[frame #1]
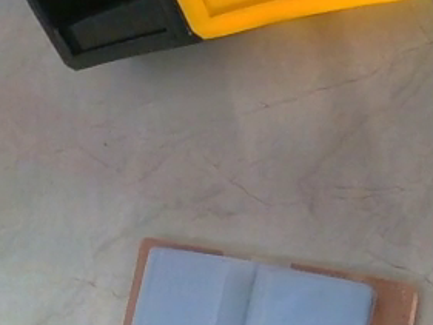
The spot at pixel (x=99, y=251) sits 0.360 metres from the camera.
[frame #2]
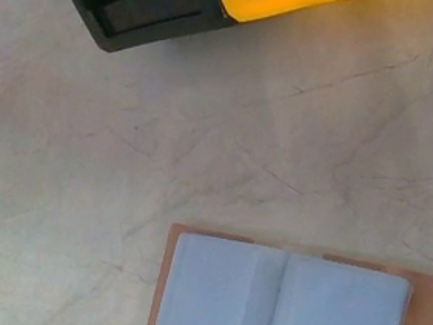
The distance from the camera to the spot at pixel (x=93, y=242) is 0.382 metres.
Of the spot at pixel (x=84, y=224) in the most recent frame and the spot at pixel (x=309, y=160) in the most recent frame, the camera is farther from the spot at pixel (x=84, y=224) in the most recent frame.
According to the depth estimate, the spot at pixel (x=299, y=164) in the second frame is 0.272 metres from the camera.
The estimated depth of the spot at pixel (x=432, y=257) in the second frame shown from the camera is 0.209 metres.
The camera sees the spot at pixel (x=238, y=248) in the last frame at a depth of 0.262 metres.
